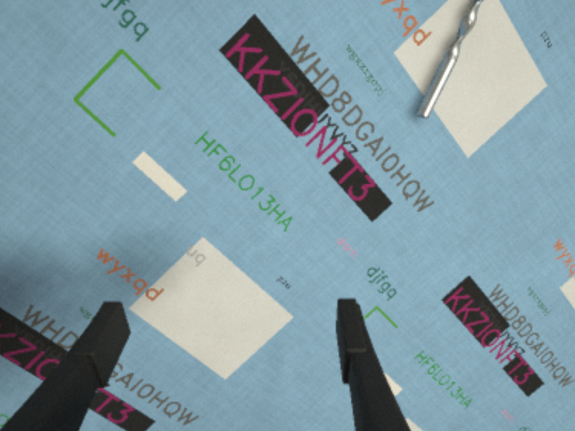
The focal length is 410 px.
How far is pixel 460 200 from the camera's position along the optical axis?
0.769ft

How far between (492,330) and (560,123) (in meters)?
0.14

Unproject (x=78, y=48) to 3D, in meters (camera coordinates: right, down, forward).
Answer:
(-0.091, -0.073, 0.183)

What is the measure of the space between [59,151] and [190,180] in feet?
0.20

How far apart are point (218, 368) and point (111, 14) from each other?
19.1 centimetres

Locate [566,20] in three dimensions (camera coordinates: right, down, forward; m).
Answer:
(0.147, -0.102, 0.215)

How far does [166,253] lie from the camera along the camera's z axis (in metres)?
0.21

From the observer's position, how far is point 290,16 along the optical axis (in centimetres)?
19.3

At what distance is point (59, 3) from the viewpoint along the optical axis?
0.18 metres

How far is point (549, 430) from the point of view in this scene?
303 millimetres

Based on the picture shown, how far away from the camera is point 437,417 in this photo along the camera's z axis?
0.28 m

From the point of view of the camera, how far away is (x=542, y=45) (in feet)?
0.71

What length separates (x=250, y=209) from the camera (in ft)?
0.71

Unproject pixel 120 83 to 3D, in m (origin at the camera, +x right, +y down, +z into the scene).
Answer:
(-0.076, -0.060, 0.189)

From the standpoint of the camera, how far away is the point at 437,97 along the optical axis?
209mm
